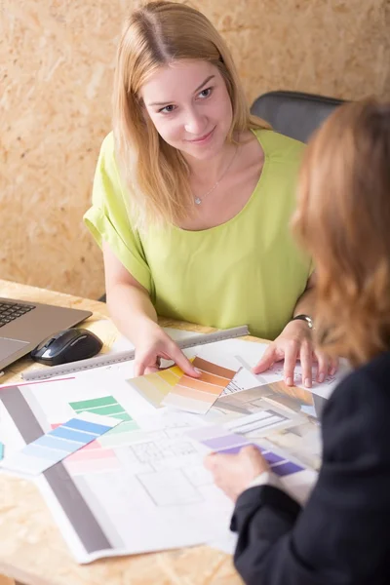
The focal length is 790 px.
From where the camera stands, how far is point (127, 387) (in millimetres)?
1273

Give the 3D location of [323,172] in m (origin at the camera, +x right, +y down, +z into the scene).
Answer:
(0.13, -0.12, 0.78)

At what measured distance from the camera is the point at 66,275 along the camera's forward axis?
2.54m

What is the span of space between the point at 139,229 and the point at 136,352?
1.14 ft

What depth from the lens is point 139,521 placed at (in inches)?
37.2

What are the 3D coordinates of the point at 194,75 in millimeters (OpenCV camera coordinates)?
(-1, -393, 1430)

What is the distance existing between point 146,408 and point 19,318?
451mm

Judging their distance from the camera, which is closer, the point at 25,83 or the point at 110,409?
the point at 110,409

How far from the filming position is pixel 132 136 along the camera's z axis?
157 centimetres

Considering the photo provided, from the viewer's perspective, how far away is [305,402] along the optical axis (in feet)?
3.96

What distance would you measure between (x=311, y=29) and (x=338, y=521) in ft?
5.19

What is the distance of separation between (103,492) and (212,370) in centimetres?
38

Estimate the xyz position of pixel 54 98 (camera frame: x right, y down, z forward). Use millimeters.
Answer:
(-410, -564, 2299)

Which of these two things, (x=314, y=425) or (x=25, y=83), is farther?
(x=25, y=83)

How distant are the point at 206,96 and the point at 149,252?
34 centimetres

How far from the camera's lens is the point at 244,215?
5.17 feet

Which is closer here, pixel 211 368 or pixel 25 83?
pixel 211 368

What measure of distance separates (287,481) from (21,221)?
1.66 meters

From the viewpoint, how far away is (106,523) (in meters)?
0.94

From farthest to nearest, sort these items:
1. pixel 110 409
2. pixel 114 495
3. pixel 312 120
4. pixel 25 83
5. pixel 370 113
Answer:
pixel 25 83
pixel 312 120
pixel 110 409
pixel 114 495
pixel 370 113

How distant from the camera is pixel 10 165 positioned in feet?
7.81

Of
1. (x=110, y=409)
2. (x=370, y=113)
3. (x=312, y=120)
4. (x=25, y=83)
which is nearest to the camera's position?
(x=370, y=113)

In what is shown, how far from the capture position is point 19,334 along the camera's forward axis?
1476mm
